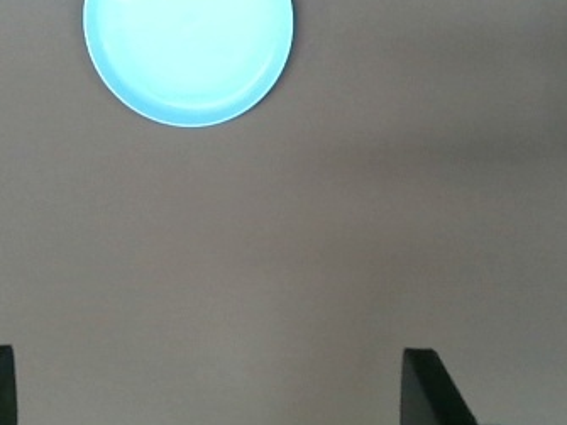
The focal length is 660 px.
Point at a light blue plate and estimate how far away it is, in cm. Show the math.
Position in the image: (188, 7)
Edge pixels: (83, 20), (291, 20)
Size in the image = 291 - 83 = 208 px
Real size ≈ 18.3 cm
Distance from the camera = focal length × real size / size in the image = 660 × 18.3 / 208 = 58.1 cm
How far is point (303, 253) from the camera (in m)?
0.640
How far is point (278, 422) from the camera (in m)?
0.691
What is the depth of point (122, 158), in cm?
62.6
